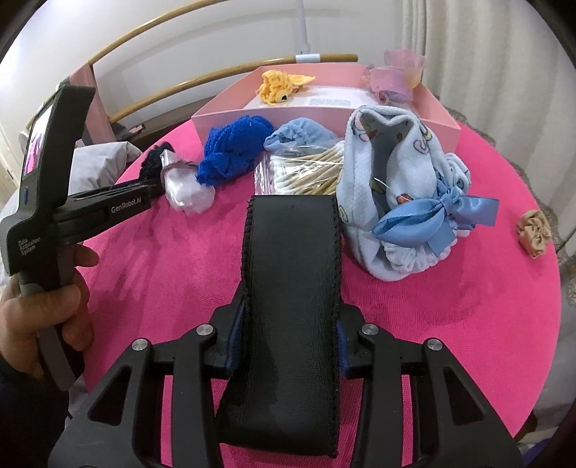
From the lens, the spot at (264, 165) is about 173 mm away.
Comparing how far the spot at (197, 317) and the spot at (276, 304) are from the camera, the farther is the spot at (197, 317).
Comparing the spot at (215, 289) with the spot at (408, 142), the object at greater depth is the spot at (215, 289).
The camera sees the spot at (398, 254) at a depth of 99 mm.
Judging by eye, the spot at (351, 100) is 280 mm from the camera.
